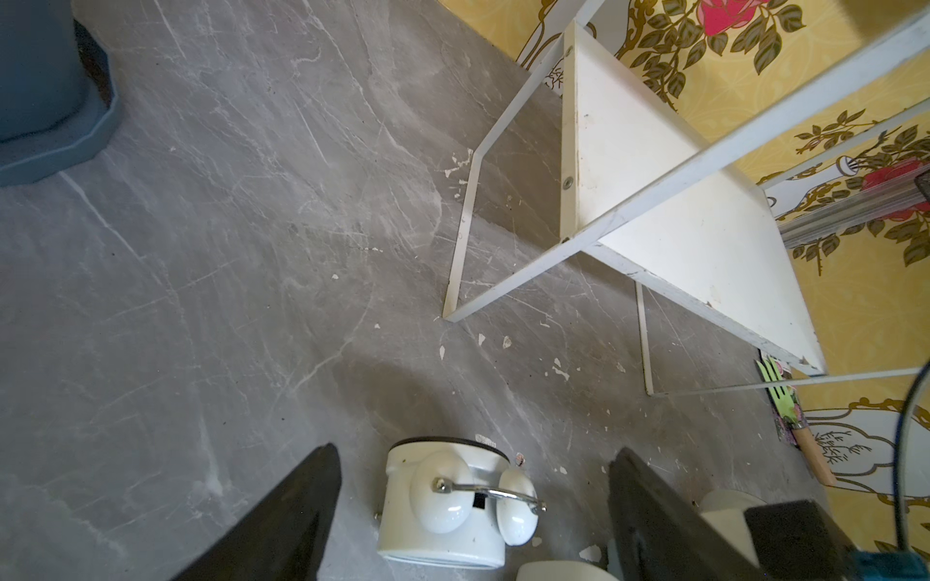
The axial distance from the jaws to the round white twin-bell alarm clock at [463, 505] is 33 mm.
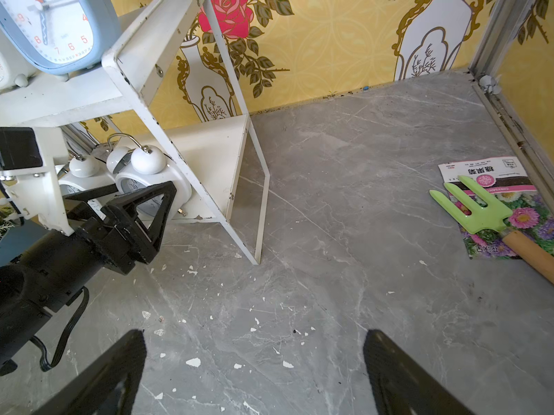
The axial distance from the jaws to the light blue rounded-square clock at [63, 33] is 187 mm.
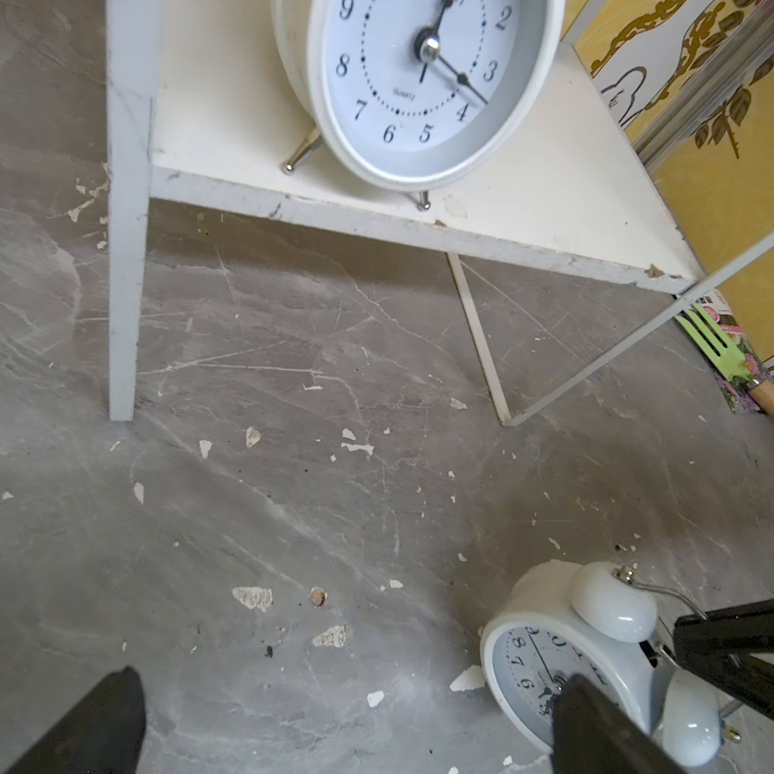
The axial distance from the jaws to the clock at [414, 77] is 114 mm.
